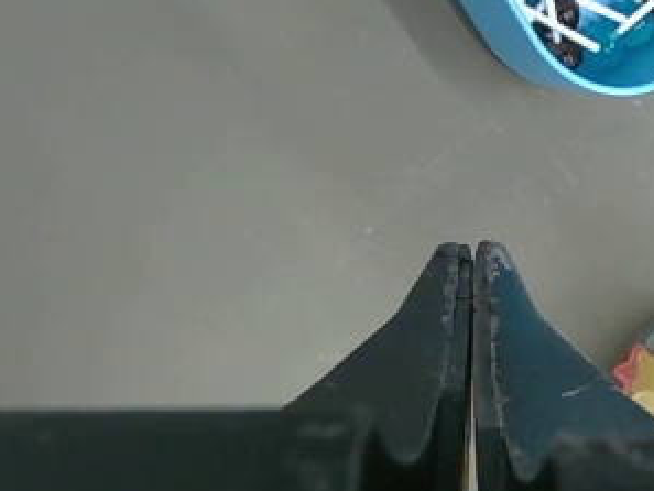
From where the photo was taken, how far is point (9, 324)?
0.872 feet

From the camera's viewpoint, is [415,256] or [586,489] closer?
[586,489]

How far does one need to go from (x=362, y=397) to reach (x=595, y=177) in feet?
0.767

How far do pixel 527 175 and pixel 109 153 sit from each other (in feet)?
0.443

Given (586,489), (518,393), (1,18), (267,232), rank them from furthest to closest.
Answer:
(267,232), (1,18), (518,393), (586,489)

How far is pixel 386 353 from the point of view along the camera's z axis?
0.321 feet

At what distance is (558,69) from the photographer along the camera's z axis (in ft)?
0.788

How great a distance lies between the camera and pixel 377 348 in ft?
0.328

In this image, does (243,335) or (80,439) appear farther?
(243,335)

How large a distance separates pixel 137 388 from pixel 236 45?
108mm

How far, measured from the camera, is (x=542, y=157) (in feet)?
0.956

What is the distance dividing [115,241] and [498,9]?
132 millimetres

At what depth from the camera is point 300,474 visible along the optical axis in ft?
0.114

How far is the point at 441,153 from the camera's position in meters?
0.283

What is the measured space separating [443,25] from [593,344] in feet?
0.421

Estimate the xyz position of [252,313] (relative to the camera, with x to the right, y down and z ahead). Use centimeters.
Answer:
(-2.2, 2.1, 28.0)

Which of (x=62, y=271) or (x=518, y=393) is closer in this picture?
(x=518, y=393)

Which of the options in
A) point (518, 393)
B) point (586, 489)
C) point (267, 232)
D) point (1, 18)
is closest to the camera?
point (586, 489)

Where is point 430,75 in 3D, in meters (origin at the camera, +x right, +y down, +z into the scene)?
(0.034, -0.055, 0.277)

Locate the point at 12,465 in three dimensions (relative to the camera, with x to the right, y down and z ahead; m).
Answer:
(-0.012, 0.008, 0.037)

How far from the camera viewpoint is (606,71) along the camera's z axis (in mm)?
271

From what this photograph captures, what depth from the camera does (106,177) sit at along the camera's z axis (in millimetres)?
264

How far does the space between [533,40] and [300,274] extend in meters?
0.104
